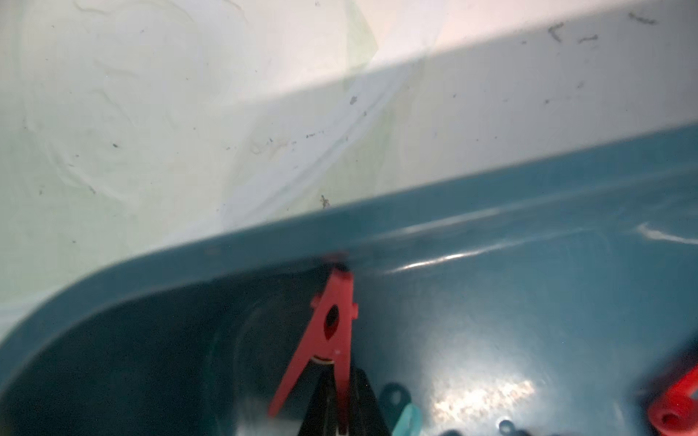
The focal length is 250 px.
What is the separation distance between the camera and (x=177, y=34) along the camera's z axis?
0.340 ft

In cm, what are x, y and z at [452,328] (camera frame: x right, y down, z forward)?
(3.9, 4.0, 9.2)

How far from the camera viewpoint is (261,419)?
89mm

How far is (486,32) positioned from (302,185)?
8.9cm

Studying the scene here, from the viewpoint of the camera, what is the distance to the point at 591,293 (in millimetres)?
91

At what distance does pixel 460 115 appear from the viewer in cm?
9.8

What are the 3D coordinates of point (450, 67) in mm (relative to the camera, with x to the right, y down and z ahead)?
(39, -54, 99)

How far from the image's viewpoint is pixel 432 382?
92mm

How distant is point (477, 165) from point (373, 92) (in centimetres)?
4.8

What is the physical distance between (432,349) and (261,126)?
0.106 meters

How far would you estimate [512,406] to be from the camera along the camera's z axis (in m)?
0.090

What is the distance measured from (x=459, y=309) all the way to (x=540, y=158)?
62mm

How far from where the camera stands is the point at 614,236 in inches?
3.61

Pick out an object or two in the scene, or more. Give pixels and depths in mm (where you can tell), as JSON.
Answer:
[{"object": "red clothespin", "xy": [330, 337], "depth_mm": 82}, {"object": "box wall", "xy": [493, 196]}]

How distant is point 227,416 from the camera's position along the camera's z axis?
0.294ft
